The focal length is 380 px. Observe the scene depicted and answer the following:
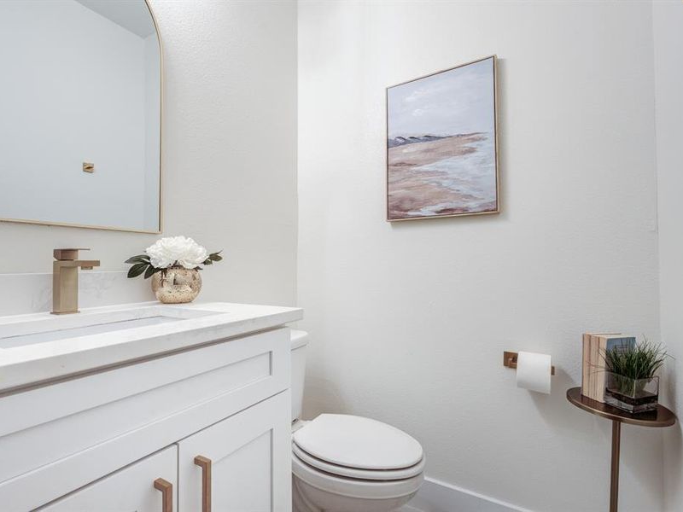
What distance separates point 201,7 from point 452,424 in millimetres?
1886

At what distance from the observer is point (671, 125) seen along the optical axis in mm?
1085

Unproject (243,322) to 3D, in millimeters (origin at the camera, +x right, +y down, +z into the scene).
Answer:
(-219, 149, 834)

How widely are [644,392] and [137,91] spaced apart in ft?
5.72

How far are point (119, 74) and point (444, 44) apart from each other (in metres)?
1.21

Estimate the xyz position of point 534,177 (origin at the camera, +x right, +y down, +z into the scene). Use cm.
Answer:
(69, -28, 138)

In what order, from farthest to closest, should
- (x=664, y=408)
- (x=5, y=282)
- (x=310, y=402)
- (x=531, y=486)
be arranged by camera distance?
(x=310, y=402), (x=531, y=486), (x=664, y=408), (x=5, y=282)

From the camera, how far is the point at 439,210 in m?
1.54

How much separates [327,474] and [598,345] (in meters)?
0.90

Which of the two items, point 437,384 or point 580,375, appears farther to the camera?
point 437,384

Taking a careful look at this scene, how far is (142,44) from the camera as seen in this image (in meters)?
1.20

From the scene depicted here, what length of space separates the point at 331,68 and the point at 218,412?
5.39 ft

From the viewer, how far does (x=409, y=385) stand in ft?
5.31

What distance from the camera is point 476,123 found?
4.78 feet

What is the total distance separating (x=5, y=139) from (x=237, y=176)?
764 mm

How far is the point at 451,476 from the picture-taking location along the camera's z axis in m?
1.53

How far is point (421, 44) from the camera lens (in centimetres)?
161

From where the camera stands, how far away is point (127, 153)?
3.79 feet

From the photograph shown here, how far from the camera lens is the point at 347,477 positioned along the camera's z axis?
113cm

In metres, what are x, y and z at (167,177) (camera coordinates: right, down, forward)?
(-0.60, -0.27, 1.28)

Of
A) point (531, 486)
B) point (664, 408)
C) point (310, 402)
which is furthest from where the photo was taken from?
point (310, 402)

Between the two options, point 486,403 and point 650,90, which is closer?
point 650,90

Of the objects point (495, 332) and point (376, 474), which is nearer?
point (376, 474)
